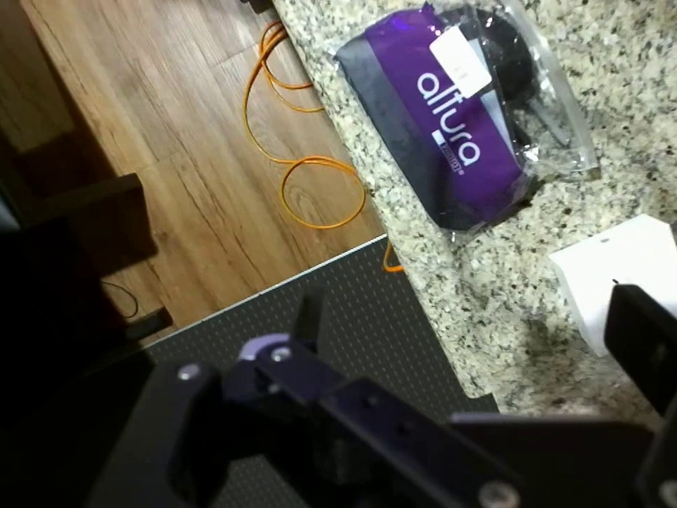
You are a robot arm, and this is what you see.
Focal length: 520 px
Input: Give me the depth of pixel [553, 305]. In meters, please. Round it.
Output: 0.52 m
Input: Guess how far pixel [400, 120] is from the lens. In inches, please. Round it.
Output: 17 in
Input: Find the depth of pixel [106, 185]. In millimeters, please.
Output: 1259 mm
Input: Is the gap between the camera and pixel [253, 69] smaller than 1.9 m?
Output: yes
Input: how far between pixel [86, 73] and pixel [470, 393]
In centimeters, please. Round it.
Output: 124 cm
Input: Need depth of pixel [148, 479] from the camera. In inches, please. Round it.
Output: 3 in
